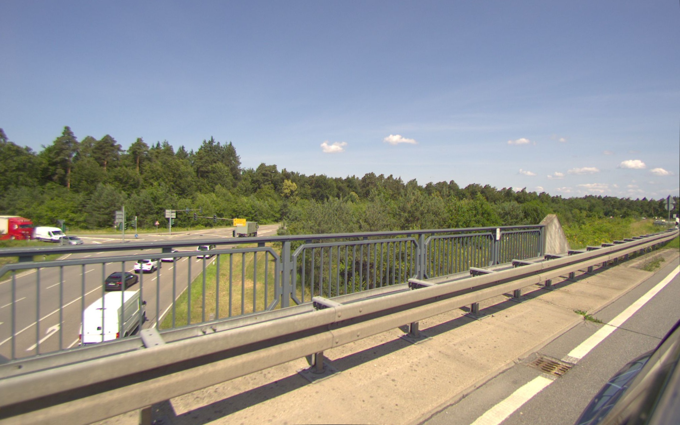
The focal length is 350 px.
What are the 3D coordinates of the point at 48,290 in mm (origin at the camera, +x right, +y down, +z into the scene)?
(-25625, 7038, 31369)

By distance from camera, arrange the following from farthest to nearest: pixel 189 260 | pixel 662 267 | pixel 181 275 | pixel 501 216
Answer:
pixel 501 216 > pixel 189 260 > pixel 181 275 > pixel 662 267

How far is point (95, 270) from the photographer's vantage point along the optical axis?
40.5 metres

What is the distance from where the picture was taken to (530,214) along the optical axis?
235ft

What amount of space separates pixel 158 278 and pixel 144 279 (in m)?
1.33

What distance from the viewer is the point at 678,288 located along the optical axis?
6959 millimetres

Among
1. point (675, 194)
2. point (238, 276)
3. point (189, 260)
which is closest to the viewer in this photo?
point (675, 194)

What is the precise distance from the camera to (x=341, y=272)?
4114 centimetres

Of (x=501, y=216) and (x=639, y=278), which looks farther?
(x=501, y=216)

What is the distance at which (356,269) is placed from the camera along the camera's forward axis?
39285 mm

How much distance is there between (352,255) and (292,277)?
7.64 meters

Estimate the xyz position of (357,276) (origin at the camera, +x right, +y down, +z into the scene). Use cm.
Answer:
(222, 650, 3471)

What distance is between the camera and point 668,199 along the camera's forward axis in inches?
1219

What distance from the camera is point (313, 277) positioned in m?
42.6

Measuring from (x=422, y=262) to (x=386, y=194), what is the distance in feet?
117

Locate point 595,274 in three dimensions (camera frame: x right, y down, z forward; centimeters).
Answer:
(577, 141, 781)

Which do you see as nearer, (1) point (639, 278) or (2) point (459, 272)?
(1) point (639, 278)

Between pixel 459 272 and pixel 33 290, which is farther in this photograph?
pixel 33 290

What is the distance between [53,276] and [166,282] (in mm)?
11426

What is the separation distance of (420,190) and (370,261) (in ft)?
85.2

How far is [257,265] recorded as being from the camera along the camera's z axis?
51.3 m

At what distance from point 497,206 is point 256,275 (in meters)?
45.9

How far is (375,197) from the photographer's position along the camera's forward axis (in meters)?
43.7
